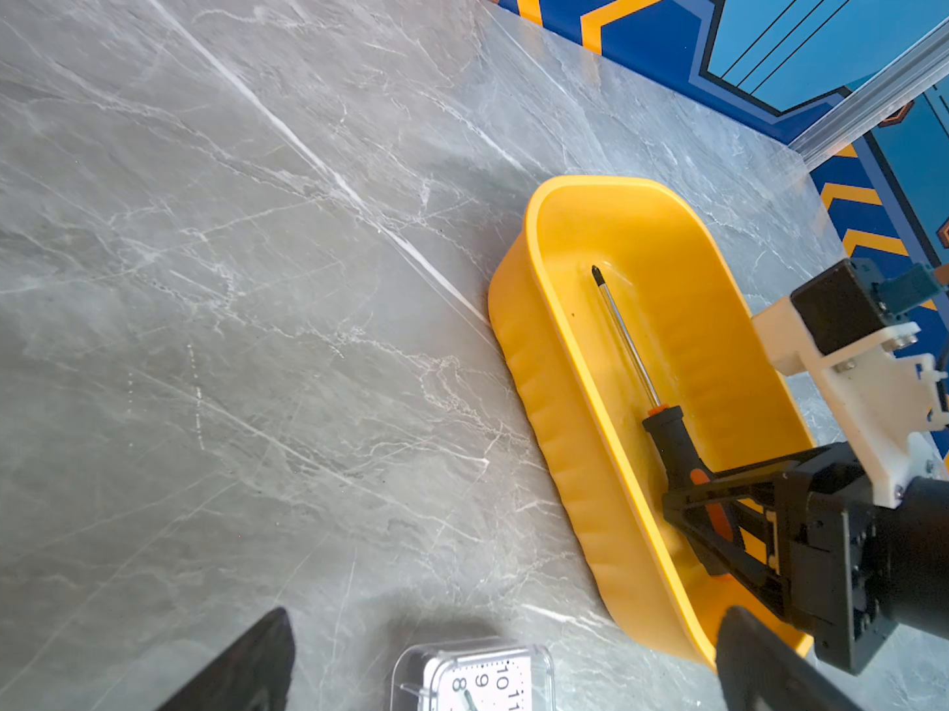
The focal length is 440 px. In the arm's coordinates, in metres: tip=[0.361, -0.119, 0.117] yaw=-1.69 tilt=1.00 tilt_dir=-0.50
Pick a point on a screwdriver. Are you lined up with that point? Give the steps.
Screwdriver: at (687, 470)
Going straight down, the gripper lands at: (377, 621)
Error right in the image ≈ 0.165 m
Error up in the image ≈ 0.071 m
Image right, in the arm's axes = (cos(yaw), sin(yaw)) = (cos(-1.69), sin(-1.69)) = (-0.119, -0.993)
Image up, in the arm's axes = (-sin(yaw), cos(yaw)) = (0.993, -0.119)
Move = error right · image right + error up · image up = 0.165 · (-0.119, -0.993) + 0.071 · (0.993, -0.119) = (0.051, -0.172) m
Goal = tip + move = (0.361, -0.119) + (0.051, -0.172) = (0.412, -0.291) m
Length of the move = √(0.051² + (-0.172)²) = 0.179 m
Lined up (within 0.02 m)? 0.179 ≥ 0.02, so no
